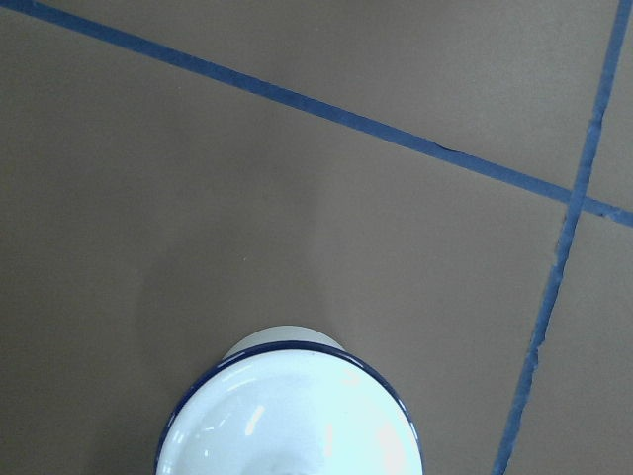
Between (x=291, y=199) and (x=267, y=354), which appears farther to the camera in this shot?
(x=291, y=199)

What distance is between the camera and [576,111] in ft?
1.019

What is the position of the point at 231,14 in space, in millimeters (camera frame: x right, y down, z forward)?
(-55, -145, 296)

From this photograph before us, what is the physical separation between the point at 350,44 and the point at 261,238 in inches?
5.52

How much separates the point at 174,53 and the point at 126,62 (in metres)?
0.031

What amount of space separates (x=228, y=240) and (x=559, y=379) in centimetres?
23.3

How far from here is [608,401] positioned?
0.303 metres

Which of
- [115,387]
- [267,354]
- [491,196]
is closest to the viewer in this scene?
[267,354]

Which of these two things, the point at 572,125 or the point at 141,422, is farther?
the point at 572,125

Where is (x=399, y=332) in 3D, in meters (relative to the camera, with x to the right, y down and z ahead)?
(0.053, 0.059, 0.295)

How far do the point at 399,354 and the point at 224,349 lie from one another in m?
0.111

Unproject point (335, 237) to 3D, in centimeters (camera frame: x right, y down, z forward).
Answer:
(1.2, -0.2, 29.4)

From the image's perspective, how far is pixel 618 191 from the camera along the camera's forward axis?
31.0cm

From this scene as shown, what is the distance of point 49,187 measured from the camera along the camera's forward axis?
0.924 feet

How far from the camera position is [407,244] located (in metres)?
0.298

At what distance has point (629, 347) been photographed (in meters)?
0.305

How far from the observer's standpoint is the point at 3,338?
27.5 cm

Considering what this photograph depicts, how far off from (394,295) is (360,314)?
25mm

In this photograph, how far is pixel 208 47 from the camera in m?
0.294

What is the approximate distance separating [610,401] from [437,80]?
242mm

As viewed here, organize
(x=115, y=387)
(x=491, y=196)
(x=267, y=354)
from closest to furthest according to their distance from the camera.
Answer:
(x=267, y=354), (x=115, y=387), (x=491, y=196)

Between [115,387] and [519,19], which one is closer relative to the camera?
[115,387]

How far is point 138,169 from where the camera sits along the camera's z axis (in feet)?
0.939
